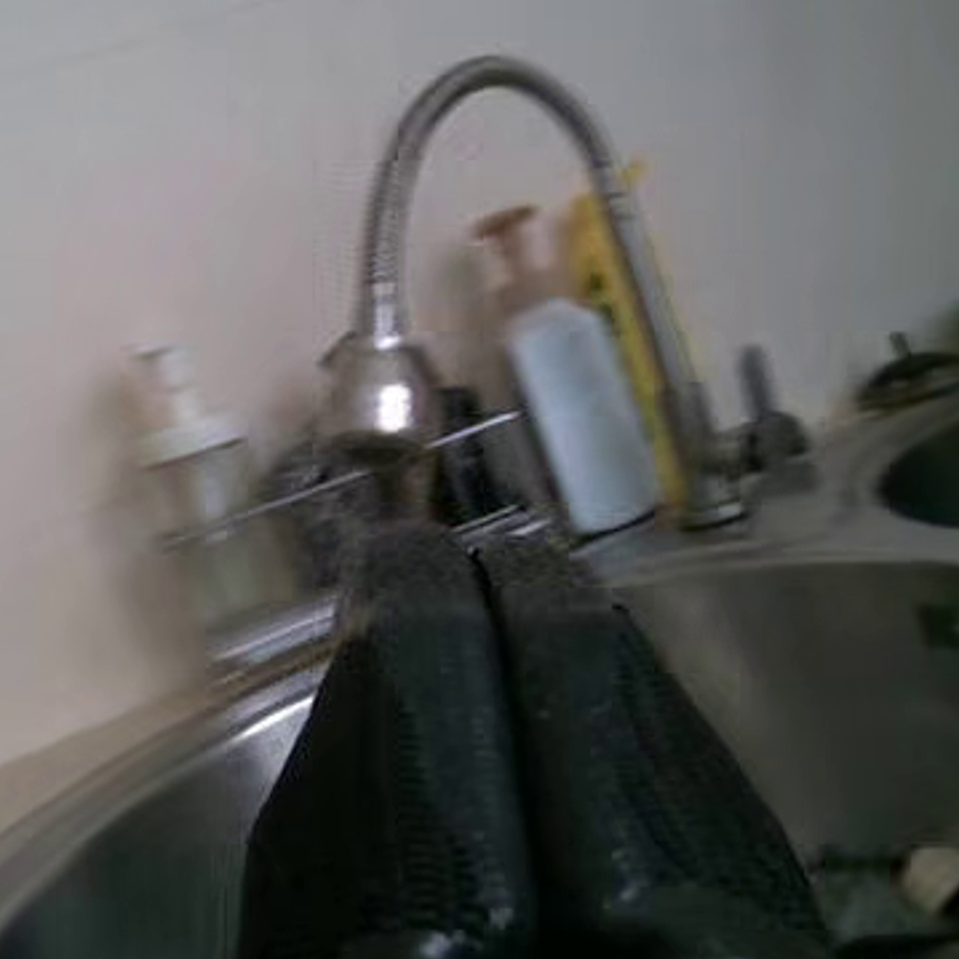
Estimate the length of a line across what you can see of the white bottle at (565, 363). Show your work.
Physical span ≈ 18.5 cm
Edge pixels: (512, 211), (621, 523)
Apparent span = √((621 - 512)² + (523 - 211)²) = 330 px
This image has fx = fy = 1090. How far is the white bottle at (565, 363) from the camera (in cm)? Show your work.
Distance from the camera = focal length · physical span / apparent span = 1090 · 18.5 / 330 = 61.1 cm
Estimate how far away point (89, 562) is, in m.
0.592
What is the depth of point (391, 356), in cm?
38.7
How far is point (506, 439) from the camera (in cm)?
60.3
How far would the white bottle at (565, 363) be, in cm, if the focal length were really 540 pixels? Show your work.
Distance from the camera = focal length · physical span / apparent span = 540 · 18.5 / 330 = 30.3 cm
